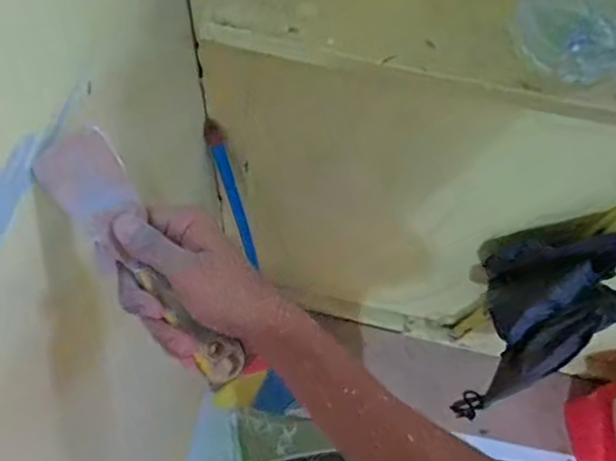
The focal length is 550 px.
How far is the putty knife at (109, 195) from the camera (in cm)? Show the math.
Edge pixels: (55, 138), (230, 382)
True span across the view ≈ 19.5 cm
Apparent span = √((230 - 55)² + (382 - 138)²) = 300 px
Distance = focal length × true span / apparent span = 550 × 19.5 / 300 = 35.8 cm
